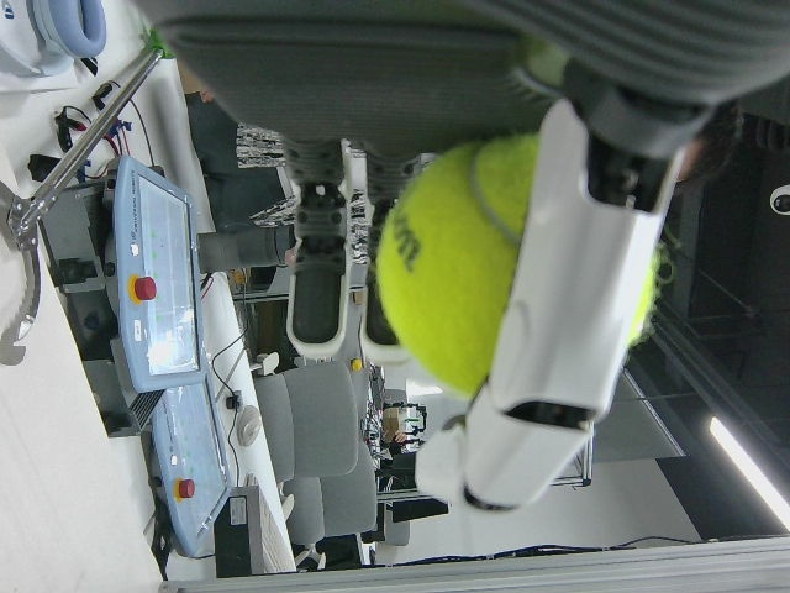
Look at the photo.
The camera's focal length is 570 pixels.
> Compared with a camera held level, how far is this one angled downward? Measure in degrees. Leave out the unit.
2
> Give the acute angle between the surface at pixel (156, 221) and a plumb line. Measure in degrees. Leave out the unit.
88
